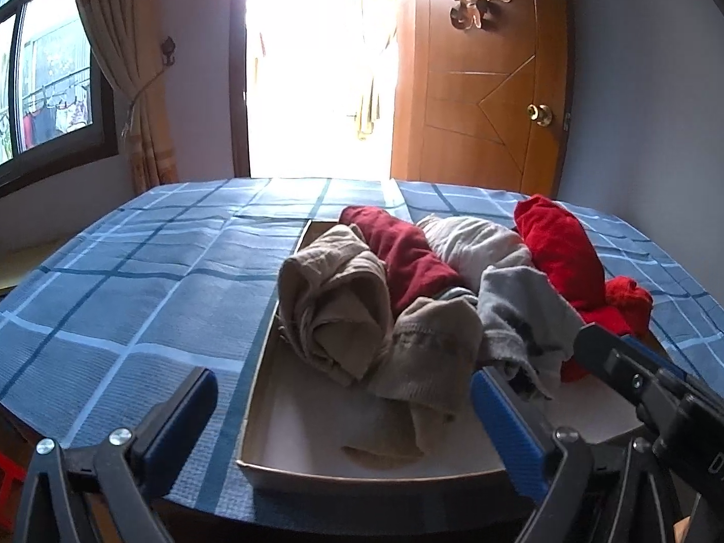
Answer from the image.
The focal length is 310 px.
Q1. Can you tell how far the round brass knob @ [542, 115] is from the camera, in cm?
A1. Depth: 63.7 cm.

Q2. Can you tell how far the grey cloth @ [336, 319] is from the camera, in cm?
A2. Depth: 15.6 cm.

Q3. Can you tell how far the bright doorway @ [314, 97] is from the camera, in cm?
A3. Depth: 215.8 cm.

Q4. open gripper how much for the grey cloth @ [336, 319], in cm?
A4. Roughly 6.3 cm.

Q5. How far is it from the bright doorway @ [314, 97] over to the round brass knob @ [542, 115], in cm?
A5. Just about 198.7 cm.

